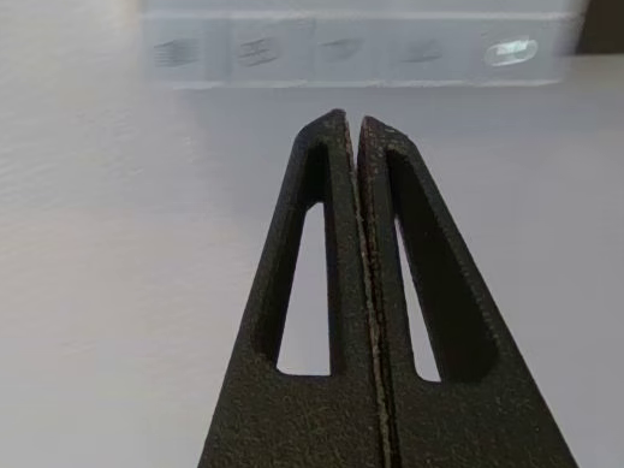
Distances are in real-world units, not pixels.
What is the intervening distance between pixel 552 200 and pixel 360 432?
13.5 cm

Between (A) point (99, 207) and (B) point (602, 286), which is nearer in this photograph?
(A) point (99, 207)

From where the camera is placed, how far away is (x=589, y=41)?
0.159 metres

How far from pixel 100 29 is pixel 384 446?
112 millimetres

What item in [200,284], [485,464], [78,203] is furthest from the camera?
[200,284]

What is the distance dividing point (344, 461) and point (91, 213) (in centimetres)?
12.9

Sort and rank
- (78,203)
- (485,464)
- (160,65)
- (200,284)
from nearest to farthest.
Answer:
1. (485,464)
2. (160,65)
3. (78,203)
4. (200,284)

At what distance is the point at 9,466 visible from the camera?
252 mm

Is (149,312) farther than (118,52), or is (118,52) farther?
(149,312)

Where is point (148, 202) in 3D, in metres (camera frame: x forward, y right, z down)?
(0.189, -0.040, -0.008)

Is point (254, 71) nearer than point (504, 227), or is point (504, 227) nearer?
point (254, 71)

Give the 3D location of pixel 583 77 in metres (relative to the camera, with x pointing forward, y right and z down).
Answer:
(0.174, 0.061, -0.035)

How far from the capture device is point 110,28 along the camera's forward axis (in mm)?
157

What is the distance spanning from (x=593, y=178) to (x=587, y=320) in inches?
2.19

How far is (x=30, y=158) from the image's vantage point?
177mm

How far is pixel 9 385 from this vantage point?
0.228 meters

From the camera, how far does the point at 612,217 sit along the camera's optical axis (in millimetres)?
205

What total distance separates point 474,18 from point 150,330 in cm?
12.6

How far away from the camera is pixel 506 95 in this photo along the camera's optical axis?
17.6 centimetres

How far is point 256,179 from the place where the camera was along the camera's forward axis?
0.187m

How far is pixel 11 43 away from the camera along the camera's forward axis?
0.157 metres

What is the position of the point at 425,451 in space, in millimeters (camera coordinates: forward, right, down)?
(77, 11, 21)

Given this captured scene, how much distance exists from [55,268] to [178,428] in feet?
0.249
